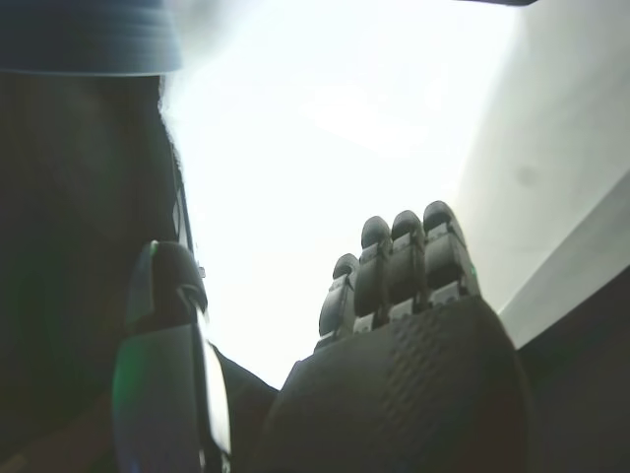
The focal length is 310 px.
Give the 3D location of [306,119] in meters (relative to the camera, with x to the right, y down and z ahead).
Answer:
(-0.033, -0.140, 0.360)

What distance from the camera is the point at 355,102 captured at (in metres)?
0.313

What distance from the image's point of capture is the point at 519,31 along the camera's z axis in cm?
21.0

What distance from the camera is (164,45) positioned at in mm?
184

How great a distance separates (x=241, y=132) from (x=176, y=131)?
0.559 feet

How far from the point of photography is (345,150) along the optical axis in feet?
1.139

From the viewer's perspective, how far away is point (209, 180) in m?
0.539

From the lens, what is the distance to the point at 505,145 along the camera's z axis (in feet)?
0.808

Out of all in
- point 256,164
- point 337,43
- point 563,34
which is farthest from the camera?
point 256,164

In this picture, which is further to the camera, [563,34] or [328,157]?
[328,157]

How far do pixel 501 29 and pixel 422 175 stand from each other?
13.0cm

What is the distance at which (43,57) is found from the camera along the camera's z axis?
14.1 cm

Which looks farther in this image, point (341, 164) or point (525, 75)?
point (341, 164)

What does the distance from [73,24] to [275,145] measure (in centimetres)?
27.0

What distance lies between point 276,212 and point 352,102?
21.3 centimetres

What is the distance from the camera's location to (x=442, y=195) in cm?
29.9

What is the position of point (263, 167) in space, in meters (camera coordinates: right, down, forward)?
(-0.102, -0.103, 0.441)

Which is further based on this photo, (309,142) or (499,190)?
(309,142)

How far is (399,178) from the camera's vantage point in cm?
32.1

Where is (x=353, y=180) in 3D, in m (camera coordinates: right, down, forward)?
(0.022, -0.068, 0.359)

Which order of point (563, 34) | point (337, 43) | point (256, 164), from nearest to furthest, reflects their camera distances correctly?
point (563, 34) < point (337, 43) < point (256, 164)

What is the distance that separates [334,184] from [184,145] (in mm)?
319
